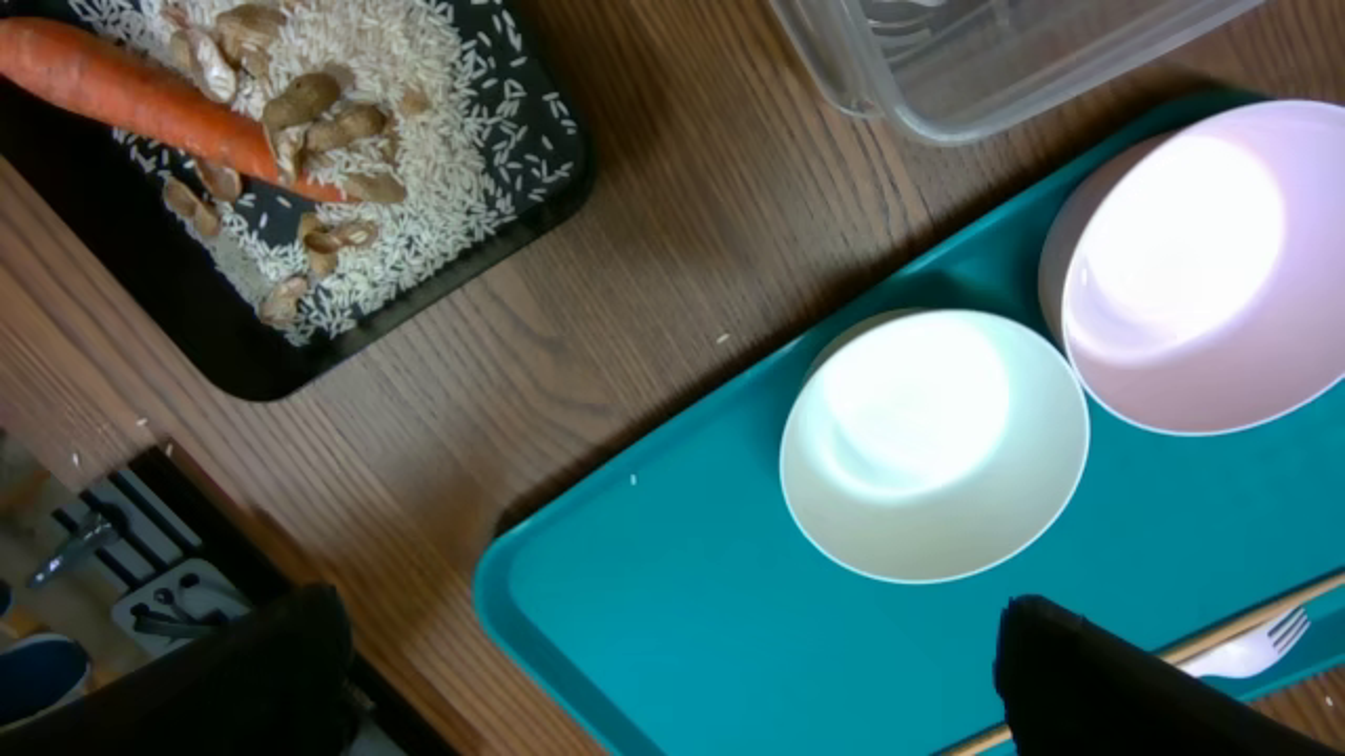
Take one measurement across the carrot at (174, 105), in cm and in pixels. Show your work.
Physical size ≈ 2.5 cm
Edges: (160, 141), (185, 81)
Size in the image = √((185 - 160)² + (141 - 81)²) = 65 px
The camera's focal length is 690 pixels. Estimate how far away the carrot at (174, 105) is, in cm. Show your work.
Depth = focal length · physical size / size in the image = 690 · 2.5 / 65 = 26.5 cm
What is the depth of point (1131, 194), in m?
0.265
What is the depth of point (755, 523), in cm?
33.5
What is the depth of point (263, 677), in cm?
7.6
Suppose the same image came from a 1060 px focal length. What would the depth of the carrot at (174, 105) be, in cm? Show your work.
Depth = focal length · physical size / size in the image = 1060 · 2.5 / 65 = 40.8 cm
